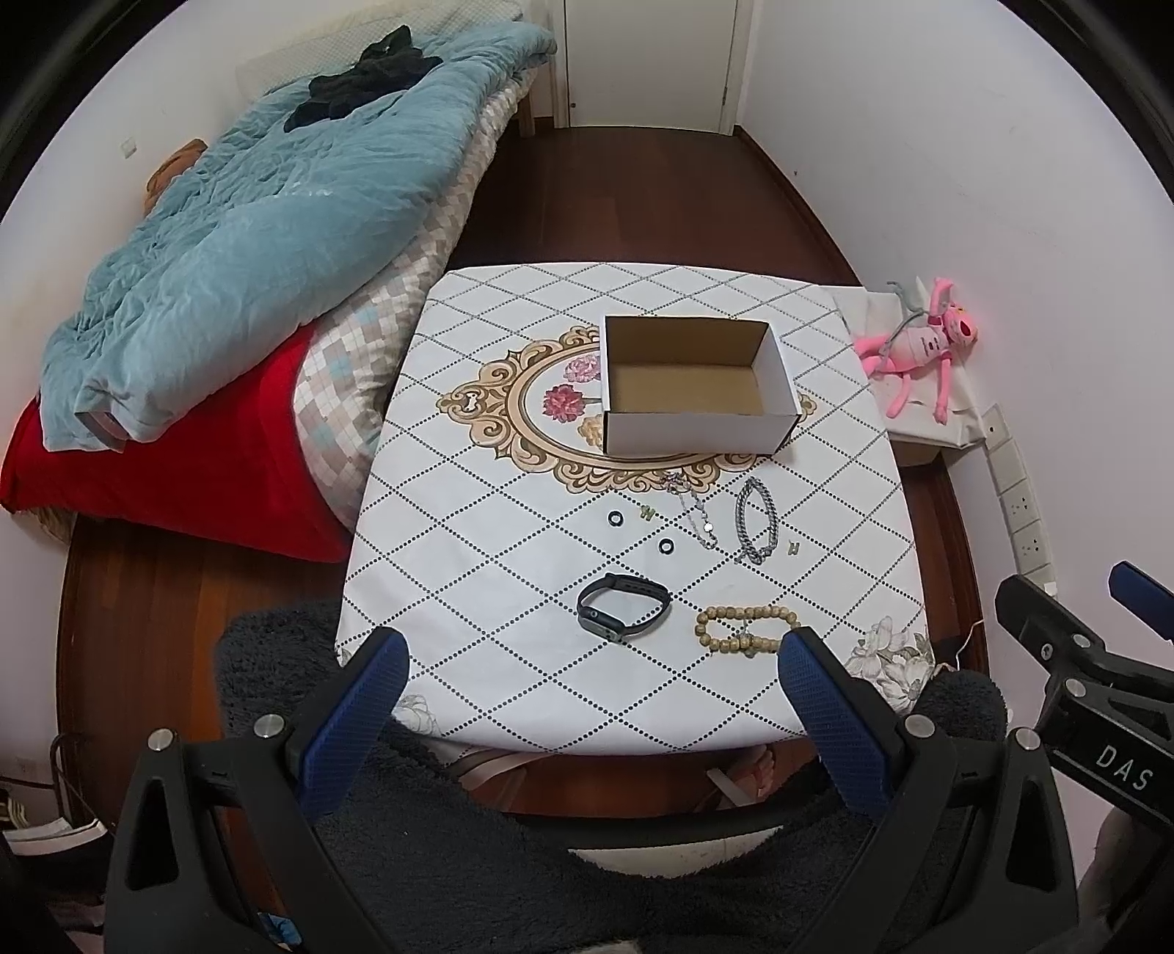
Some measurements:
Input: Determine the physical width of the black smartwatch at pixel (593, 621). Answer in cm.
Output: Roughly 7.0 centimeters.
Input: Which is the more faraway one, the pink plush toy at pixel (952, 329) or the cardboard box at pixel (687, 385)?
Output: The pink plush toy.
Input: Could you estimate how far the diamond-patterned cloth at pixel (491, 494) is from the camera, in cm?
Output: Roughly 41.8 centimeters.
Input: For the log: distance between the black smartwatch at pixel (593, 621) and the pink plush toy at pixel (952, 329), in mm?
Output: Roughly 933 millimeters.
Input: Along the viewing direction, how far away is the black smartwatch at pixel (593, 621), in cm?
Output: Roughly 36.1 centimeters.
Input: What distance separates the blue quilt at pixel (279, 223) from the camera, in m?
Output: Roughly 0.388 meters.
